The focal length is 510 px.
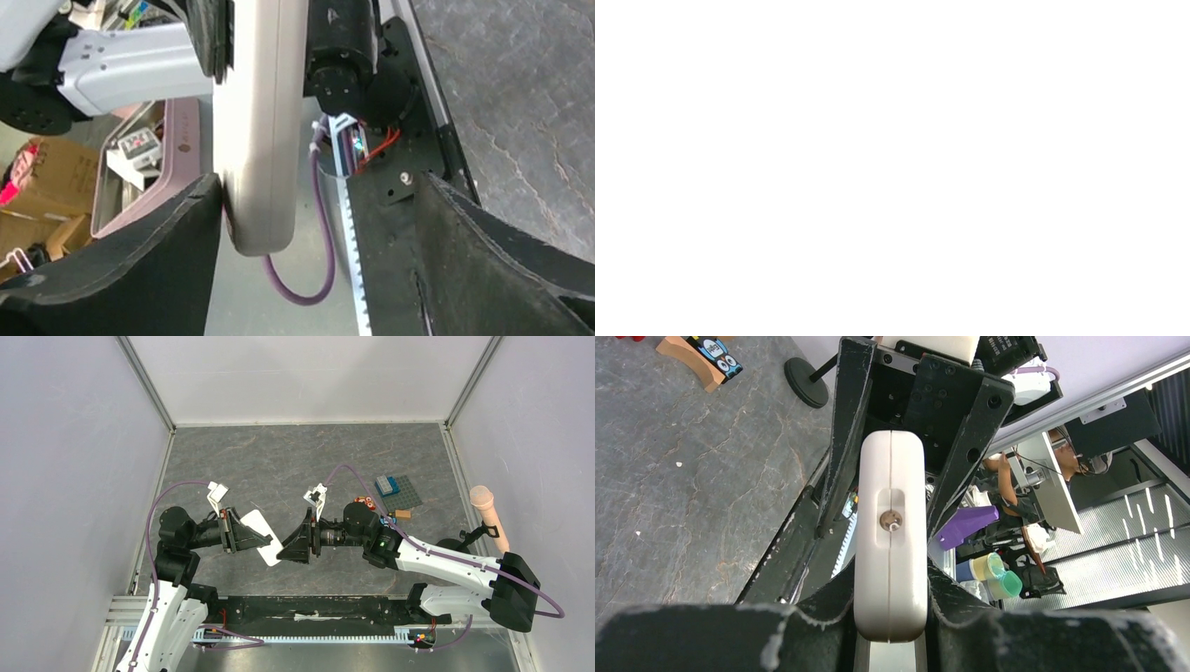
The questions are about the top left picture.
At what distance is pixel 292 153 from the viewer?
0.418 feet

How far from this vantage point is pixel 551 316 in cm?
5.9

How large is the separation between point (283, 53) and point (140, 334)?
64 millimetres

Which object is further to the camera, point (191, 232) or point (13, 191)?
point (13, 191)

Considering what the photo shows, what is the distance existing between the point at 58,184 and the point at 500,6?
253.5 cm

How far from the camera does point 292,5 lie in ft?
0.361

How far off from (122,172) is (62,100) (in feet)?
1.037

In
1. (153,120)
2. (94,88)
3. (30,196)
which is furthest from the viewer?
(30,196)

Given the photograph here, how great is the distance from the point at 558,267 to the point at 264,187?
0.236ft

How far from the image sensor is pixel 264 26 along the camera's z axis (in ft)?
0.363

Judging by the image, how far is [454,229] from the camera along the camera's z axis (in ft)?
0.328

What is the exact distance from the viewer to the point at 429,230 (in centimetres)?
12.4

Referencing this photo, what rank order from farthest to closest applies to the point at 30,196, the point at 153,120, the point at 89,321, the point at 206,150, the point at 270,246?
the point at 30,196
the point at 153,120
the point at 206,150
the point at 270,246
the point at 89,321

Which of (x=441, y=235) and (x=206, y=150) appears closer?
(x=441, y=235)

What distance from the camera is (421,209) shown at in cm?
13.3

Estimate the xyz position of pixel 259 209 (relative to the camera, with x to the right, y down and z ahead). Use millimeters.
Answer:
(-10, 10, 133)

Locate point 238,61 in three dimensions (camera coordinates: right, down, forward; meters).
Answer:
(-0.014, -0.025, 0.118)

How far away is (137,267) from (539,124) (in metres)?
0.358

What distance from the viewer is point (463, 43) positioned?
0.448 meters

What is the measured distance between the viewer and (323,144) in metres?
0.537

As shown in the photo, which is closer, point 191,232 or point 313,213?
point 191,232

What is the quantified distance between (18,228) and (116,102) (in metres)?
2.776

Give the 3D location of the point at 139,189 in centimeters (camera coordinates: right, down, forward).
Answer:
(-21.6, 2.8, 71.2)
